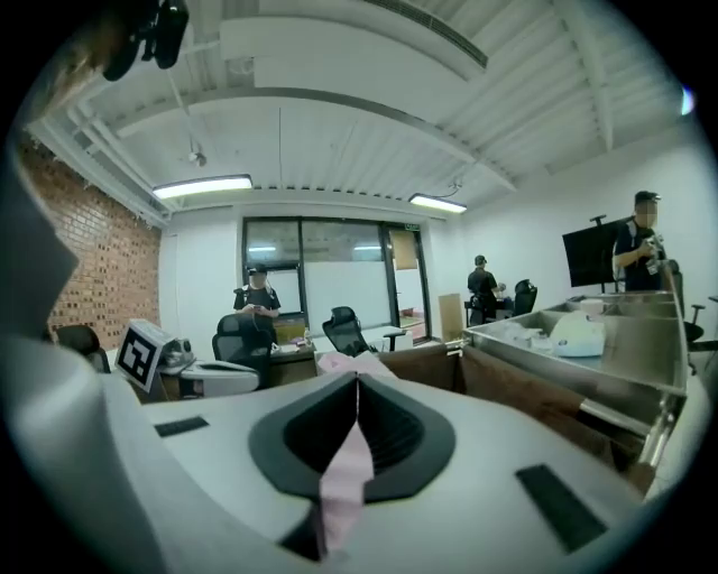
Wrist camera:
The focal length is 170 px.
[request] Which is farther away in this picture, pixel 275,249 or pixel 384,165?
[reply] Pixel 275,249
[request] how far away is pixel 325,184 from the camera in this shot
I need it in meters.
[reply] About 2.43 m
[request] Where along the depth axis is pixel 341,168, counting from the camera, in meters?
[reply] About 2.11 m
